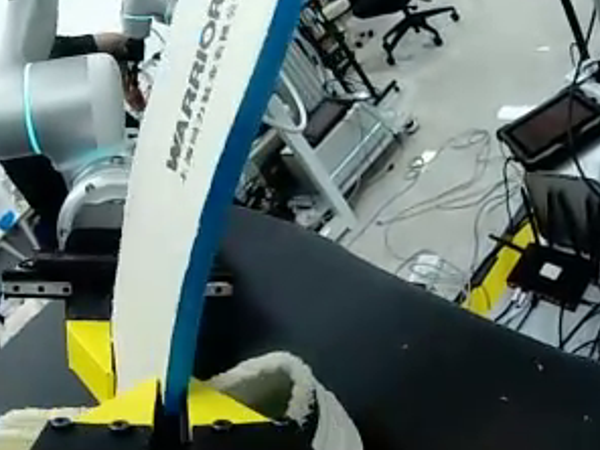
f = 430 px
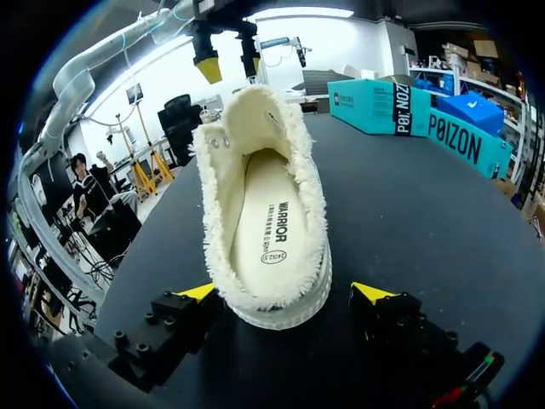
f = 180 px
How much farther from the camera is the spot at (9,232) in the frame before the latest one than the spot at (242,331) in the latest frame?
356.3 centimetres

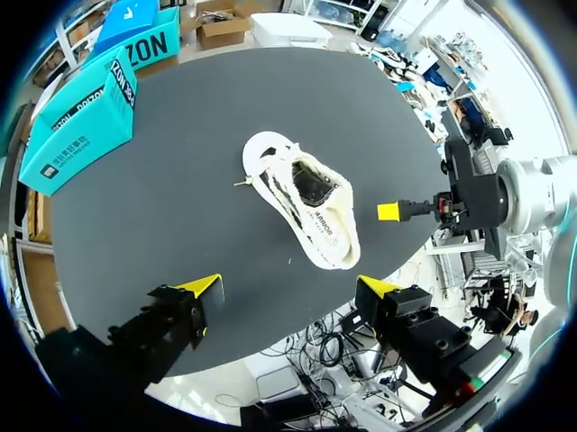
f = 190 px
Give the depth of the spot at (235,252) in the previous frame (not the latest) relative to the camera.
10.4 centimetres

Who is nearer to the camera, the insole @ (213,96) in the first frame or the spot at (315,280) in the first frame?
The insole @ (213,96) in the first frame

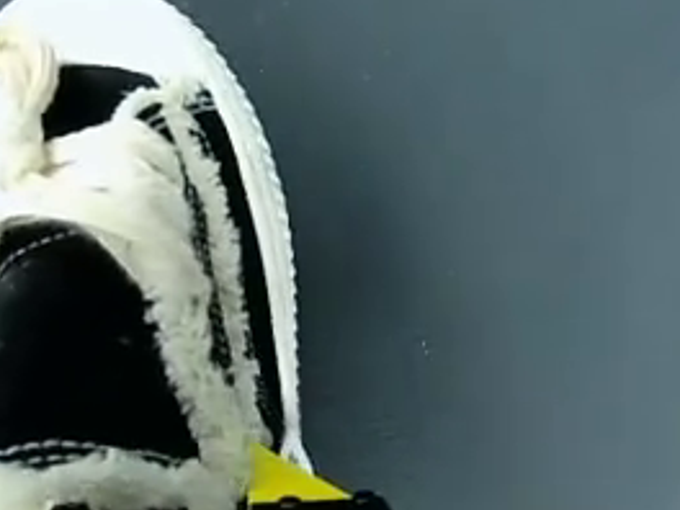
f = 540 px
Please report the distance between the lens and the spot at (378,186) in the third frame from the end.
20.6 centimetres

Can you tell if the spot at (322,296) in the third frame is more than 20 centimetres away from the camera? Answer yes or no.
Yes

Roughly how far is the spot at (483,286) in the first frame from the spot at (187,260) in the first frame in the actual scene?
112.6 centimetres

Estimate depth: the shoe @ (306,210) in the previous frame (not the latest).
22.8 centimetres

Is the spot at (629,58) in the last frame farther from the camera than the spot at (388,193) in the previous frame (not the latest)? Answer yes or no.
No

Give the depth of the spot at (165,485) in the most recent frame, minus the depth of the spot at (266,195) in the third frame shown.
-23.6 centimetres

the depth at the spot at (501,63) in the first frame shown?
198.1 centimetres

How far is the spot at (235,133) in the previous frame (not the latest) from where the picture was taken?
33.0 centimetres

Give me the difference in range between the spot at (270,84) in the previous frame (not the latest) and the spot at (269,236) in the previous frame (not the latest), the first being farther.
7.7 centimetres

